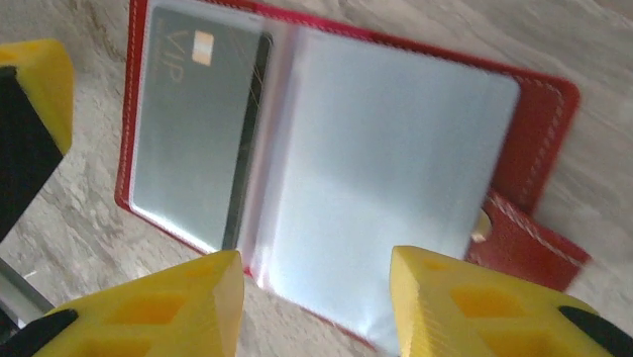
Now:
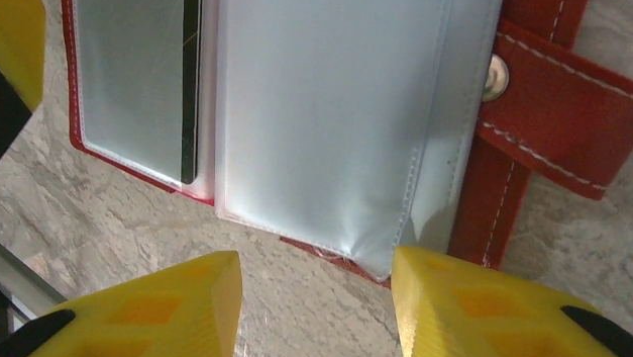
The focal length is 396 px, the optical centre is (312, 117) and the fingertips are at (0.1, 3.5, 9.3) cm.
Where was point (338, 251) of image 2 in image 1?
[356, 331]
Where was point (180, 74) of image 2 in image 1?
[232, 172]
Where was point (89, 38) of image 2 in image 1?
[150, 126]
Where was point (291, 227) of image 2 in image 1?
[315, 304]
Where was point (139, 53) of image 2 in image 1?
[197, 148]
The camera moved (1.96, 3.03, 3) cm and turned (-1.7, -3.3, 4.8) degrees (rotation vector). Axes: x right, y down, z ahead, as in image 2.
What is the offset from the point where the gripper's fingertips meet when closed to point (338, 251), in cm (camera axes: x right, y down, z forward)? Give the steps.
Match in image 1: (356, 331)
Lens distortion: small
With the camera's turn undone = (356, 331) rotated by (1.7, 3.3, -4.8) degrees = (396, 313)
Shift in y = 313 - 251 = 62 px
Pixels from centre = 313 - 117 = 196 px
Depth = (focal length × move down - pixels from centre × move ahead) / shift = (396 × 3.03 - 196 × 3) / 62 = (1199.88 - 588) / 62 = 611.88 / 62 = 9.9 cm
Right of the camera = (x - centre x) × depth / focal length = (338 - 312) × 9.9 / 396 = 0.7 cm
Down from the camera = (y - centre y) × depth / focal length = (251 - 117) × 9.9 / 396 = 3.4 cm
Offset = (right, down, depth) - fingertips = (0.7, 3.4, 9.9) - (0.1, 3.5, 9.3) = (0.6, -0.1, 0.6) cm
If I closed now, would that point be between the fingertips? maybe
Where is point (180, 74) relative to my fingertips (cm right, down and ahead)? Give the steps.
Match in image 1: (232, 172)
Lens distortion: small
With the camera's turn undone = (232, 172) rotated by (1.7, 3.3, -4.8) degrees = (260, 165)
Shift in y = 165 - 74 = 91 px
Pixels from centre = 165 - 117 = 48 px
Depth = (focal length × move down - pixels from centre × move ahead) / shift = (396 × 3.03 - 48 × 3) / 91 = (1199.88 - 144) / 91 = 1055.88 / 91 = 11.6 cm
Right of the camera = (x - centre x) × depth / focal length = (180 - 312) × 11.6 / 396 = -3.9 cm
Down from the camera = (y - centre y) × depth / focal length = (74 - 117) × 11.6 / 396 = -1.3 cm
Offset = (right, down, depth) - fingertips = (-3.9, -1.3, 11.6) - (0.1, 3.5, 9.3) = (-4.0, -4.8, 2.3) cm
If I closed now, would that point be between the fingertips? no
